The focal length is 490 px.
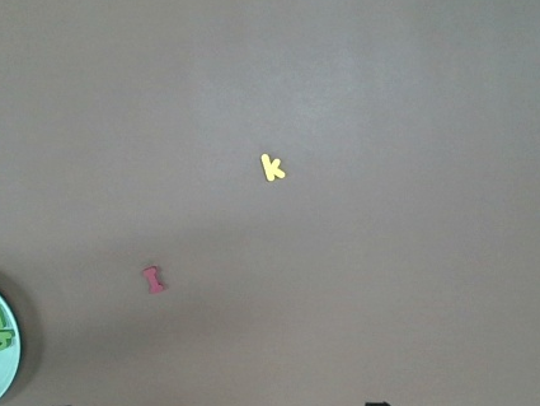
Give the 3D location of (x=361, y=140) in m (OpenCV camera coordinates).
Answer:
(0.112, -0.076, 0.615)

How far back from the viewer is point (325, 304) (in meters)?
0.629

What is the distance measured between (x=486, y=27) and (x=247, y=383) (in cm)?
53.5

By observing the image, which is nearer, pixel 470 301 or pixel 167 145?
pixel 167 145

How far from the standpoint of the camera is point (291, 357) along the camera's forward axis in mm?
632

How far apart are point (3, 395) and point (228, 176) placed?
1.277ft

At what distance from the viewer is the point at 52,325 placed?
606 millimetres

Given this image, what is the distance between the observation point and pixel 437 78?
0.616m

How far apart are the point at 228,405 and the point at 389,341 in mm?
228

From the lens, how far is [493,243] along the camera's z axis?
639mm

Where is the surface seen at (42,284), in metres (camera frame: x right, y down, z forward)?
(-0.286, 0.102, 0.601)

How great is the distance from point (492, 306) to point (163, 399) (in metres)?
0.449

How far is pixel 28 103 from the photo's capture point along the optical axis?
1.912 feet

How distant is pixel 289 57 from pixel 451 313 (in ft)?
1.267

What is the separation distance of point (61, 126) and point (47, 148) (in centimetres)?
3.1

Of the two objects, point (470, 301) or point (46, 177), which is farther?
point (470, 301)

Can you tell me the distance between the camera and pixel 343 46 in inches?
23.79

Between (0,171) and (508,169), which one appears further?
(508,169)

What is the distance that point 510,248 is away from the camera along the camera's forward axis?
0.641 meters

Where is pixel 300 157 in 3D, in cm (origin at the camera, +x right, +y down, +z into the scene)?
(3.7, -5.6, 61.2)

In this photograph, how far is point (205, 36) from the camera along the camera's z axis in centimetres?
59.1
